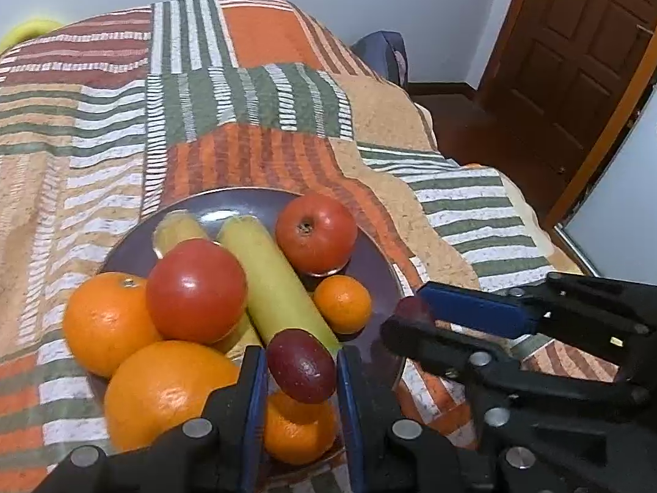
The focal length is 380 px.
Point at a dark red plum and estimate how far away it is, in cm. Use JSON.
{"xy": [301, 376], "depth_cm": 11.1}
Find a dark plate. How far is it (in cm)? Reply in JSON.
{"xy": [368, 259], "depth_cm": 23.8}
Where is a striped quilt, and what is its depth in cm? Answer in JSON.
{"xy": [17, 235], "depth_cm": 22.4}
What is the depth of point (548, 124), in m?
1.537
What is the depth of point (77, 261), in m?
0.219
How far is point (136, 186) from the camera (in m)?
0.275
